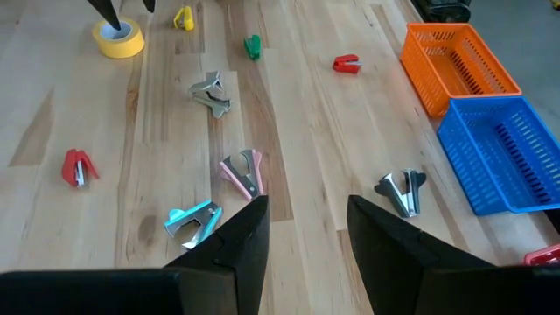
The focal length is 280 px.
### Which way, left or right in the camera view, would the yellow tape roll need to slide to close the horizontal gap with the pink staple remover?
[A] right
[B] left
A

### In the camera view, which side of the yellow tape roll, right or left, faces away from the gripper?
[A] right
[B] left
B

